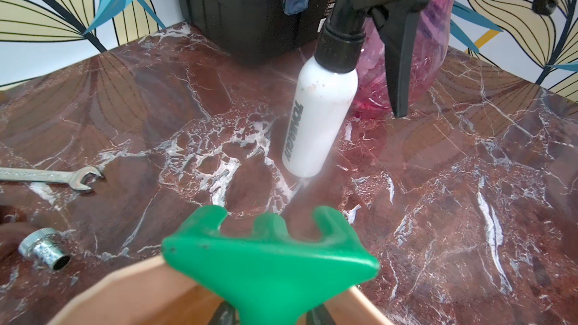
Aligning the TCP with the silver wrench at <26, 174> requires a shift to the left.
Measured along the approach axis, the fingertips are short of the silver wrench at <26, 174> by 133 millimeters.
